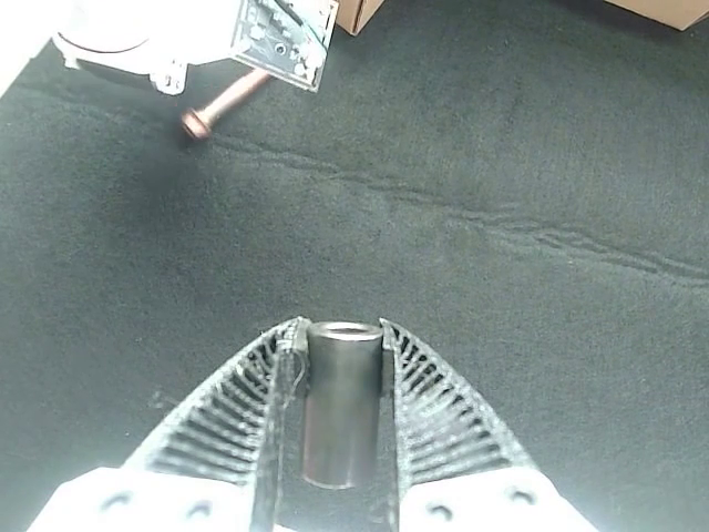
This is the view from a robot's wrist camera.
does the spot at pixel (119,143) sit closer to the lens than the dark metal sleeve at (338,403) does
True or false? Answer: False.
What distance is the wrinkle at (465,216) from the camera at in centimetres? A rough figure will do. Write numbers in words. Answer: Thirty-four centimetres.
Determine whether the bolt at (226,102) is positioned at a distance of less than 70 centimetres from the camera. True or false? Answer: True.
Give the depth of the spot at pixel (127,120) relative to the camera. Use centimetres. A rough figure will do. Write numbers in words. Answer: Thirty-two centimetres.
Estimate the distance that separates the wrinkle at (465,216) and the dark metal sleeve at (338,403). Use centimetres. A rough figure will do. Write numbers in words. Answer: Twenty-four centimetres.
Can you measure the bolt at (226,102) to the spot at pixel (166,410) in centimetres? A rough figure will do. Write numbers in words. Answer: Nineteen centimetres.
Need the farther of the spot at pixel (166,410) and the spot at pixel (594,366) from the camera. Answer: The spot at pixel (594,366).
